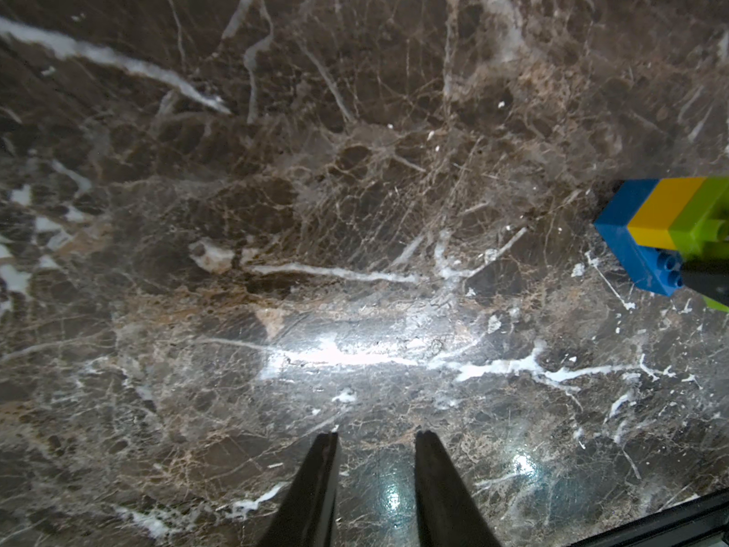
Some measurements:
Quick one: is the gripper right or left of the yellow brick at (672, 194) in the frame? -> Left
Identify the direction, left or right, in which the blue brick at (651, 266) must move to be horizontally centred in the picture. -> Left
